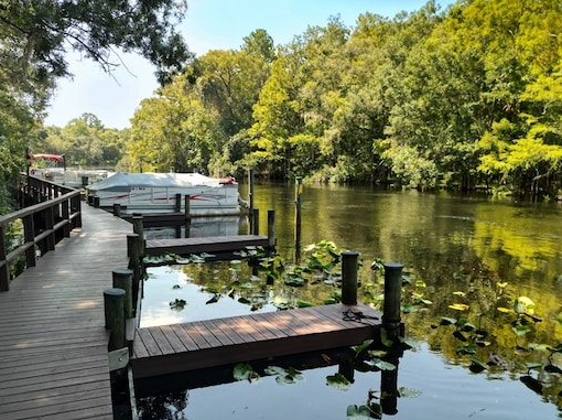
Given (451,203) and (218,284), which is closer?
(218,284)

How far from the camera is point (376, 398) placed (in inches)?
185

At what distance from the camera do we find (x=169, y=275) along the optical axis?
32.5 feet

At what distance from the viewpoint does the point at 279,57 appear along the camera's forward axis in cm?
4443

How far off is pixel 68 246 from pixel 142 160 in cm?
5140

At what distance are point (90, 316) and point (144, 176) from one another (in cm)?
1463

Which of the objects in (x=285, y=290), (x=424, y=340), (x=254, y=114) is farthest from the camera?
(x=254, y=114)

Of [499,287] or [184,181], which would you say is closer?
[499,287]

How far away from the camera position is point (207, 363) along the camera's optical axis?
4.75 metres

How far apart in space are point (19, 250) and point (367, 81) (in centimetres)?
3677

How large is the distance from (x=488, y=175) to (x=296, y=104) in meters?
17.8

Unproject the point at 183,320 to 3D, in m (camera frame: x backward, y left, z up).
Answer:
(-7.05, 1.51, -1.70)

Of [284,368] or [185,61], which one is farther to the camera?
[185,61]

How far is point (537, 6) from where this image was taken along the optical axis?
30.1 meters

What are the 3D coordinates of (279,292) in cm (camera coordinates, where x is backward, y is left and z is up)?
(-840, 3, -151)

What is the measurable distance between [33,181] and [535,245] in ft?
54.0

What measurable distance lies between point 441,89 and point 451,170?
541 cm

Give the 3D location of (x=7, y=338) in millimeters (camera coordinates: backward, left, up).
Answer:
(-4063, 2466, -1162)

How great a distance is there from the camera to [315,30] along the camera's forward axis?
148 ft

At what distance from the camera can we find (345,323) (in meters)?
5.52

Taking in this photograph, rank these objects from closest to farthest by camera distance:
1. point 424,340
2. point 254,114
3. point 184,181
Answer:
1. point 424,340
2. point 184,181
3. point 254,114

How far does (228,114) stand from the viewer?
4940 centimetres

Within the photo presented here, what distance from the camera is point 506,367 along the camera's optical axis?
5.37 m
